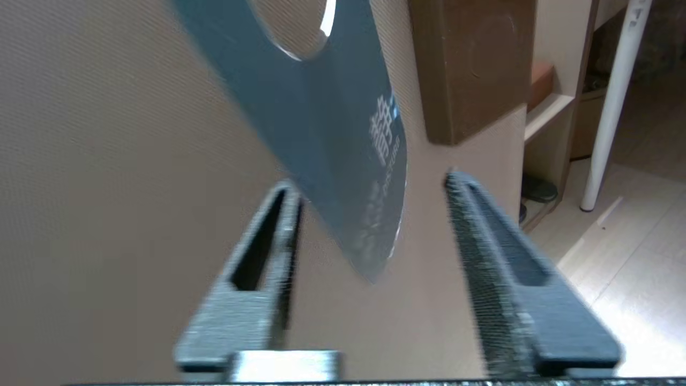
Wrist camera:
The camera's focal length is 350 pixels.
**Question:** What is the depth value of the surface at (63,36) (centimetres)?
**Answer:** 13.0 centimetres

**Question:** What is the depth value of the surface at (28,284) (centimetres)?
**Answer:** 16.4 centimetres

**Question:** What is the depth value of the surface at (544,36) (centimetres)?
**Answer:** 87.6 centimetres

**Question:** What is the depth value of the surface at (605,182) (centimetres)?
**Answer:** 120.8 centimetres

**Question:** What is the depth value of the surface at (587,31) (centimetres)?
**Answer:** 80.3 centimetres

